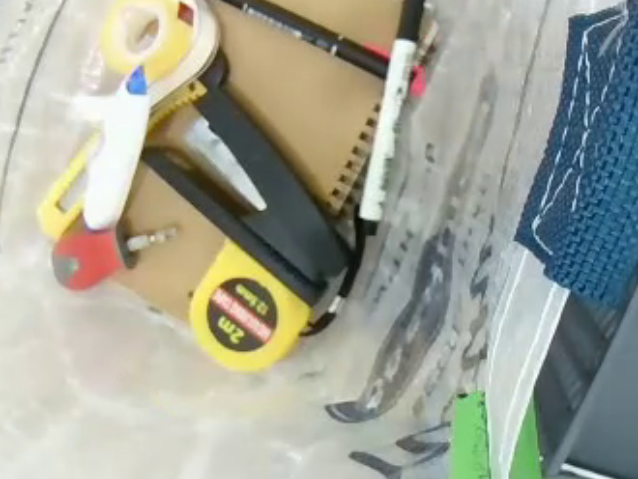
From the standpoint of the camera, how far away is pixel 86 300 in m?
0.310

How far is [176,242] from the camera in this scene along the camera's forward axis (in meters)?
0.308

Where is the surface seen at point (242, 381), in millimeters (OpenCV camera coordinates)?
(-34, 61, 301)

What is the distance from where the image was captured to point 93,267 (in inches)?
12.07

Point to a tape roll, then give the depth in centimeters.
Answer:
[155, 26], 28.9 centimeters

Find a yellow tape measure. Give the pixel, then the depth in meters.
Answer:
[246,313], 0.296 meters

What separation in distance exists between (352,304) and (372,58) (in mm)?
104

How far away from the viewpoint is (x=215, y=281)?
29.8cm

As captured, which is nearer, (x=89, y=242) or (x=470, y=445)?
(x=470, y=445)

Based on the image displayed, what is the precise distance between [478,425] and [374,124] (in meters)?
0.182

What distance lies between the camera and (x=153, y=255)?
312mm

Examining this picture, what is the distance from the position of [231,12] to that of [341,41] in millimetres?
50

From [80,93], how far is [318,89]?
0.355 ft

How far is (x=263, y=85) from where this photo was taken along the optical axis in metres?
0.293

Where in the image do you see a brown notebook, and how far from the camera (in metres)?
[290, 72], 0.292 metres

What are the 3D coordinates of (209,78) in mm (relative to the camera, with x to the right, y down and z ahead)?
(-47, -67, 288)

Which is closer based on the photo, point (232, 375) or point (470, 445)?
point (470, 445)

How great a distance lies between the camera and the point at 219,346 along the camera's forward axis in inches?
11.83

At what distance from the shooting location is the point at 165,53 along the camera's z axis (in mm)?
284
